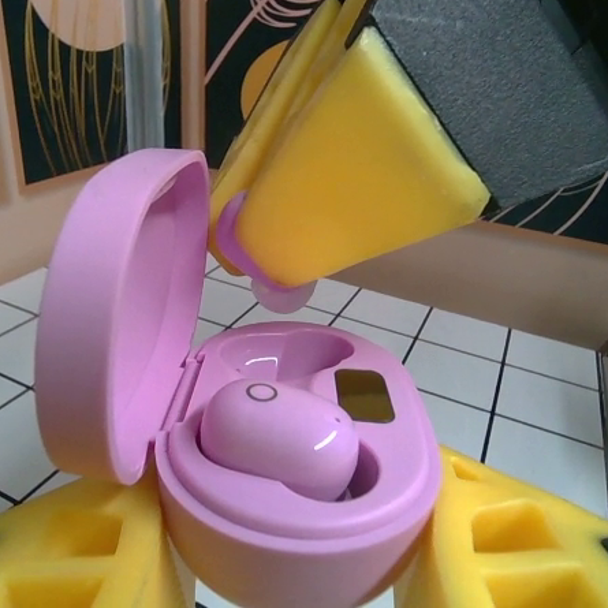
What gripper opening do I need for the earbud at (276, 431)? [m] Answer in a sentence. The physical width of the earbud at (276, 431) comes out to 0.013 meters.
I'm wondering how far the pink charging case at (268, 532) is from the earbud at (276, 431). [m] Answer in a sentence. The earbud at (276, 431) and the pink charging case at (268, 532) sit about 0.012 meters from each other.
Quick question, how long is the earbud at (276, 431)? [m] Answer in a sentence. The span of the earbud at (276, 431) along its longest direction is 0.020 meters.
